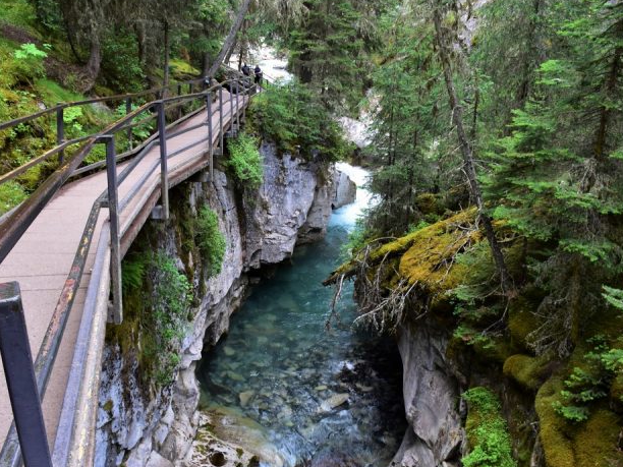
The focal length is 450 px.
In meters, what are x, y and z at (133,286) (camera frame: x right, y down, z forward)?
(-2.55, 0.76, 6.28)

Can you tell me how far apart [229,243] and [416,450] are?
761 cm

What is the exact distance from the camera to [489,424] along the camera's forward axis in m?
7.52

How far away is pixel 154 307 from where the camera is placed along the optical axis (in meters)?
7.28

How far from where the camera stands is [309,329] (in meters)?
15.6

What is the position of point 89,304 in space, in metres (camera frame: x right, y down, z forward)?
(-1.57, 0.50, 3.06)

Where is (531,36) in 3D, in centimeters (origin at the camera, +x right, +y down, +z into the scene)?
(545, -491, 1187)

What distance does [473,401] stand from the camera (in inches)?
314

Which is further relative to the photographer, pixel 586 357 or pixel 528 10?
pixel 528 10

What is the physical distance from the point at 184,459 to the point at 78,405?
24.6 ft

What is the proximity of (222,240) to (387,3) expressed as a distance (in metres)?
13.8

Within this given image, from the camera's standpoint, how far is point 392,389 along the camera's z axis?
42.4ft

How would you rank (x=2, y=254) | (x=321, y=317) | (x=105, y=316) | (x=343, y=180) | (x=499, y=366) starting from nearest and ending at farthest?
(x=2, y=254) < (x=105, y=316) < (x=499, y=366) < (x=321, y=317) < (x=343, y=180)

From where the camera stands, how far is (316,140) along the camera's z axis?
18711 mm

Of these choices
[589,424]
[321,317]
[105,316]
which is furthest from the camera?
[321,317]

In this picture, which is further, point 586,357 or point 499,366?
point 499,366

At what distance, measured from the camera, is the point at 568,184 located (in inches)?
249

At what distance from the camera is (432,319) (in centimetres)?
972

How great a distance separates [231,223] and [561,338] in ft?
32.4

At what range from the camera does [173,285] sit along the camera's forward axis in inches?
304

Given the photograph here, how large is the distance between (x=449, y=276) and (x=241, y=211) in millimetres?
8527

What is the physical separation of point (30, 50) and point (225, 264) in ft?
23.8
